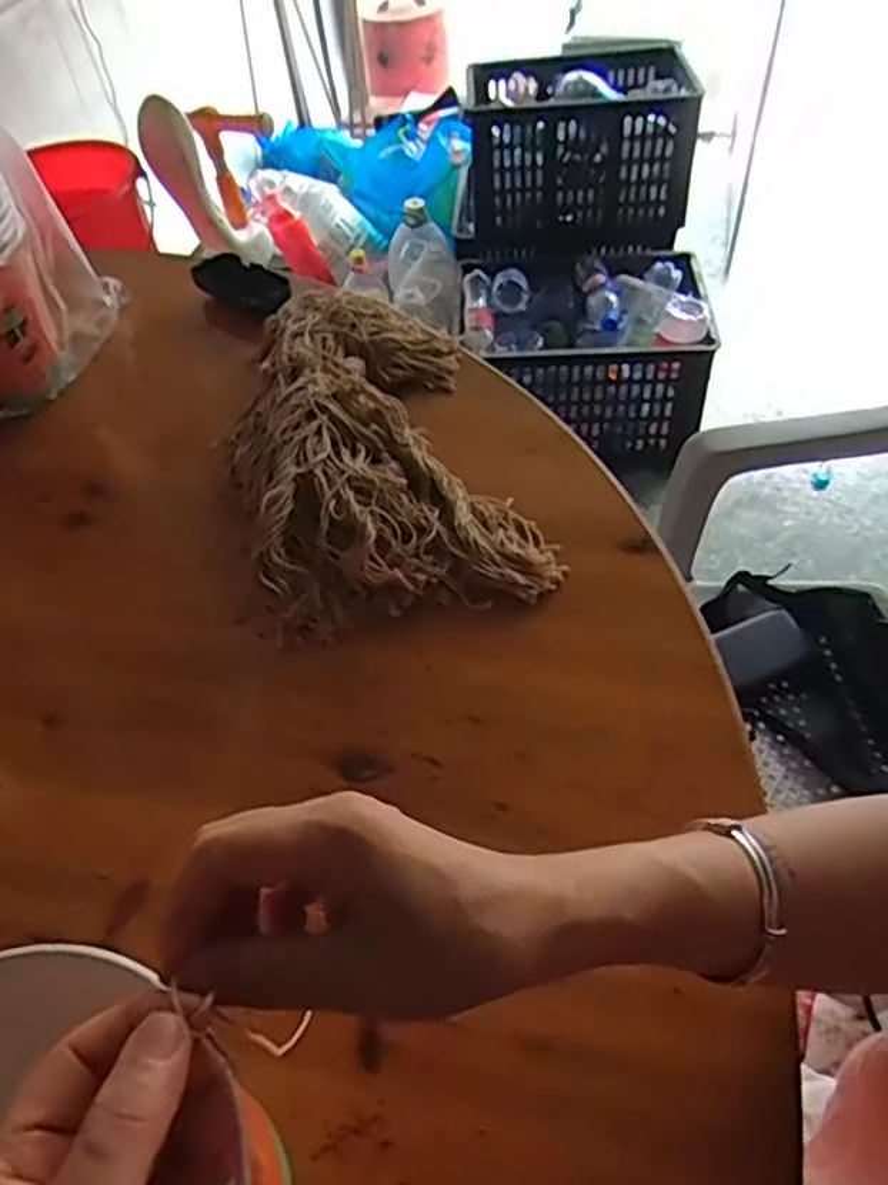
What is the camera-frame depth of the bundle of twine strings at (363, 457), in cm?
62.3
